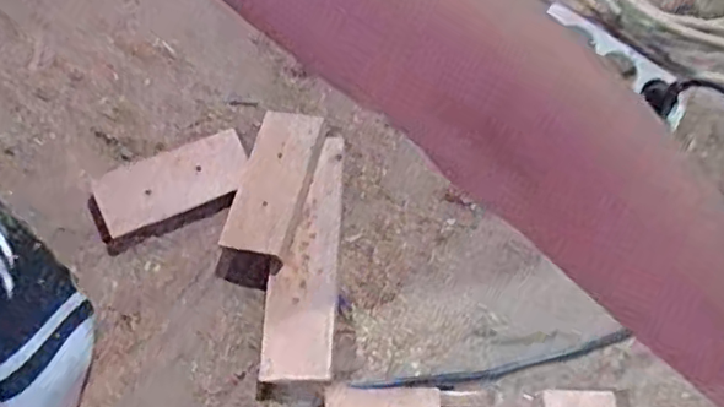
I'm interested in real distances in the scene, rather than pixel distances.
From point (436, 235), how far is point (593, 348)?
152 mm

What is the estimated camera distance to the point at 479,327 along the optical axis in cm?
55.4

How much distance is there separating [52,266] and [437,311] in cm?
29.9

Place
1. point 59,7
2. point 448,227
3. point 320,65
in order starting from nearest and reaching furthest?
1. point 320,65
2. point 448,227
3. point 59,7

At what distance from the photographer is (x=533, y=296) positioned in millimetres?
567

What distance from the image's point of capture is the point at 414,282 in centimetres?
56.9

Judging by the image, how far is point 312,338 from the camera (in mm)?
522

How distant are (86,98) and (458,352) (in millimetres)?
384

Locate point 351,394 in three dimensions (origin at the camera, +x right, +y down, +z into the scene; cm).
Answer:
(-0.8, 14.0, 51.7)

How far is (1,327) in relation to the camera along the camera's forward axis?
19.75 inches

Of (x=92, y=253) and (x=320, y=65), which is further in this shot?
(x=92, y=253)

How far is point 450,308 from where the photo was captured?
1.840ft

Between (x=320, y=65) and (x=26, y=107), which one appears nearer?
(x=320, y=65)

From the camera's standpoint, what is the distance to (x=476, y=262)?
580 millimetres

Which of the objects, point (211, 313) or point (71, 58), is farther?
point (71, 58)

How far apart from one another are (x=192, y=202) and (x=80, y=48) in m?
0.192

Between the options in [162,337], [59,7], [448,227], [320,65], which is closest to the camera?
[320,65]

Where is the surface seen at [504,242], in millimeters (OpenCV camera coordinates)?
(119, 32, 587)

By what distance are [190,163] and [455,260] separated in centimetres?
23.3

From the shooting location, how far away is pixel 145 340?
1.753 feet

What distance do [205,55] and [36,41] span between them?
0.150m

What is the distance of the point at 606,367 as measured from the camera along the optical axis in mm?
543

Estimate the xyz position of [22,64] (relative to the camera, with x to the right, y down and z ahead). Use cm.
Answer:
(-30.2, -12.4, 62.7)
